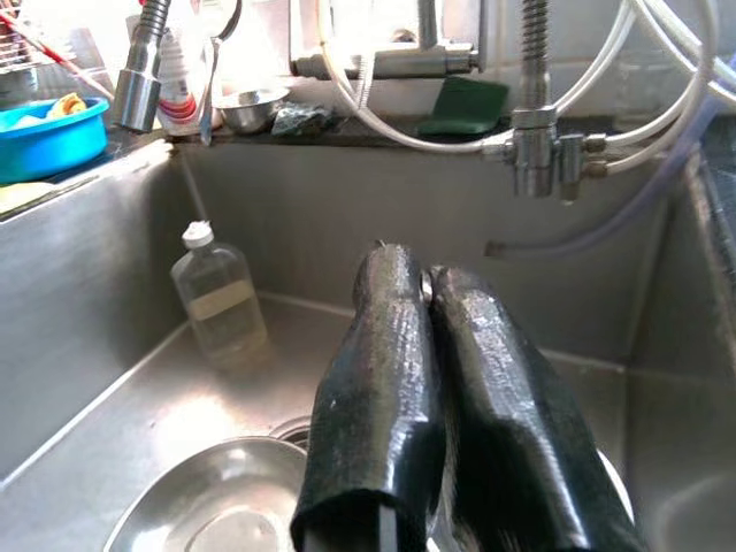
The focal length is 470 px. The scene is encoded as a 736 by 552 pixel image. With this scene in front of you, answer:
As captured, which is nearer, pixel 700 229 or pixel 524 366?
pixel 524 366

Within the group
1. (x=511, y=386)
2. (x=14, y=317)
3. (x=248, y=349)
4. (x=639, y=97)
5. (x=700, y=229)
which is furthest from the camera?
(x=248, y=349)

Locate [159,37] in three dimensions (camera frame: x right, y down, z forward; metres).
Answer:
(-0.115, -0.131, 0.256)

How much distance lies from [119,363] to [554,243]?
452 millimetres

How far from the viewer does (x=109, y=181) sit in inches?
17.99

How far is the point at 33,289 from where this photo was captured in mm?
408

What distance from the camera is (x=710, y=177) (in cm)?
25.8

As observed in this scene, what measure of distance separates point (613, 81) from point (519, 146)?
14.6 cm

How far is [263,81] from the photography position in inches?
19.53

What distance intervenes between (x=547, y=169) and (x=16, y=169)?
0.460 metres

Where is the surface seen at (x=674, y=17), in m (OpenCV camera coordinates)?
(0.173, -0.140, 0.253)

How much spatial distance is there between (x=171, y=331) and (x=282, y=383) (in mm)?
167

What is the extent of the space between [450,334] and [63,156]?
490mm

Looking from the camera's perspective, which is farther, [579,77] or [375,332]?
[579,77]

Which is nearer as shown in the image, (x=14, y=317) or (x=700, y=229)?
(x=700, y=229)

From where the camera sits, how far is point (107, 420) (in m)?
0.459

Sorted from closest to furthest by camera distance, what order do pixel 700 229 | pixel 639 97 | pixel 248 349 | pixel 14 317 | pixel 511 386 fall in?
pixel 511 386 → pixel 700 229 → pixel 639 97 → pixel 14 317 → pixel 248 349

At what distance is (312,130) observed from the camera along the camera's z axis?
440 millimetres

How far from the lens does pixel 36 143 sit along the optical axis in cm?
41.8

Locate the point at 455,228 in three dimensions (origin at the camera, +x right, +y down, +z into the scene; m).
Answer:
(0.082, -0.038, 0.414)

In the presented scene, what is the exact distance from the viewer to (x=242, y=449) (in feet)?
1.175

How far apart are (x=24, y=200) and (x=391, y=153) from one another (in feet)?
1.051

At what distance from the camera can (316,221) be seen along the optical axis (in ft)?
1.600
